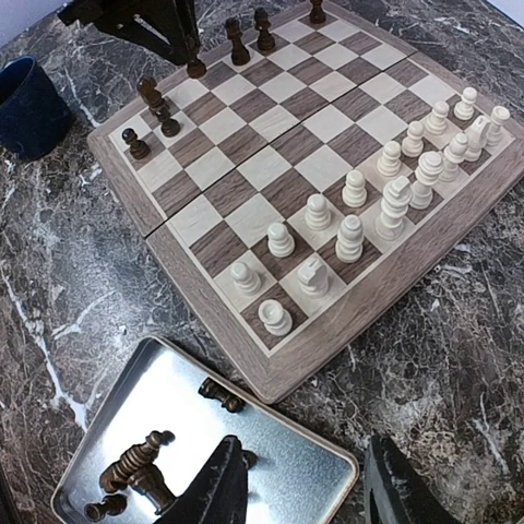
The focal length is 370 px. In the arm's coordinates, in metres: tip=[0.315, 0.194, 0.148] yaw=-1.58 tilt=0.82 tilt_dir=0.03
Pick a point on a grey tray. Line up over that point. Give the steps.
Grey tray: at (304, 477)
Where the gripper would land: (318, 424)
Error right in the image ≈ -0.010 m
Error up in the image ≈ -0.035 m
Image right, in the arm's axes = (cos(yaw), sin(yaw)) = (cos(-1.58), sin(-1.58)) = (-0.009, -1.000)
Image up, in the arm's axes = (-sin(yaw), cos(yaw)) = (1.000, -0.009)
Move = error right · image right + error up · image up = -0.010 · (-0.009, -1.000) + (-0.035) · (1.000, -0.009) = (-0.035, 0.010) m
Goal = tip + move = (0.315, 0.194) + (-0.035, 0.010) = (0.280, 0.204) m
Distance to move = √((-0.035)² + 0.010²) = 0.036 m
Already lined up (within 0.02 m)? 0.036 ≥ 0.02, so no
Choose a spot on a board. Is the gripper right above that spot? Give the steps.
Board: at (276, 128)
Where the gripper would land: (318, 424)
Error right in the image ≈ -0.027 m
Error up in the image ≈ 0.210 m
Image right, in the arm's axes = (cos(yaw), sin(yaw)) = (cos(-1.58), sin(-1.58)) = (-0.009, -1.000)
Image up, in the arm's axes = (-sin(yaw), cos(yaw)) = (1.000, -0.009)
Move = error right · image right + error up · image up = -0.027 · (-0.009, -1.000) + 0.210 · (1.000, -0.009) = (0.210, 0.025) m
Goal = tip + move = (0.315, 0.194) + (0.210, 0.025) = (0.525, 0.219) m
Distance to move = √(0.210² + 0.025²) = 0.211 m
Lined up (within 0.02 m)? 0.211 ≥ 0.02, so no
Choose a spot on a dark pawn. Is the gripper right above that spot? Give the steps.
Dark pawn: at (240, 54)
Where the gripper would land: (318, 424)
Error right in the image ≈ -0.062 m
Error up in the image ≈ 0.297 m
Image right, in the arm's axes = (cos(yaw), sin(yaw)) = (cos(-1.58), sin(-1.58)) = (-0.009, -1.000)
Image up, in the arm's axes = (-sin(yaw), cos(yaw)) = (1.000, -0.009)
Move = error right · image right + error up · image up = -0.062 · (-0.009, -1.000) + 0.297 · (1.000, -0.009) = (0.298, 0.059) m
Goal = tip + move = (0.315, 0.194) + (0.298, 0.059) = (0.613, 0.253) m
Distance to move = √(0.298² + 0.059²) = 0.304 m
Lined up (within 0.02 m)? 0.304 ≥ 0.02, so no
